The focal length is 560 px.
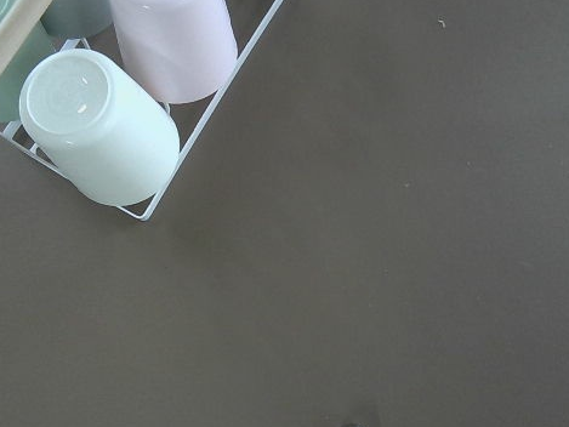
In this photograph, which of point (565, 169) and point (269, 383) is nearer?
point (269, 383)

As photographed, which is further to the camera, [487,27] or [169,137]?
[487,27]

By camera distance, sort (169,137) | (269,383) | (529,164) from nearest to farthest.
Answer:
(169,137)
(269,383)
(529,164)

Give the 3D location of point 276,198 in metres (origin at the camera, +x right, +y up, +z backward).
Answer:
(-0.007, 0.012, -0.437)

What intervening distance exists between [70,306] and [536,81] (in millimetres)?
403

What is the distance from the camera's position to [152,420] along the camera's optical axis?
1.346 ft

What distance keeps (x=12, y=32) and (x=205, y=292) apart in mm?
227

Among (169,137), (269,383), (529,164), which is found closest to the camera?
(169,137)

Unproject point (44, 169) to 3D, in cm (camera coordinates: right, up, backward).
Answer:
(-18.9, 3.5, -43.5)

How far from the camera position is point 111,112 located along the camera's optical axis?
0.916 ft

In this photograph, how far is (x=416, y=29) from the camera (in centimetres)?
46.0

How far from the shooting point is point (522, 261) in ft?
1.428

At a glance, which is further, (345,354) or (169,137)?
(345,354)

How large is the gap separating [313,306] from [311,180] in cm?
9.6

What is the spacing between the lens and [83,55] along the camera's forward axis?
0.282 meters

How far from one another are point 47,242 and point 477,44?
374mm

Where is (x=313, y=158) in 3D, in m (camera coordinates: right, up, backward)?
(0.023, 0.043, -0.442)

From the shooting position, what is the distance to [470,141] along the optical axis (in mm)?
448

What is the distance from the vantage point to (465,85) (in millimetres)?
454

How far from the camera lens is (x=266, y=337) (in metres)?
0.421

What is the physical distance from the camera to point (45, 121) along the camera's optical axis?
27.6 centimetres

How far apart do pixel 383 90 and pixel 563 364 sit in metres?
0.243

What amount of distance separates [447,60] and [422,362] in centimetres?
23.6
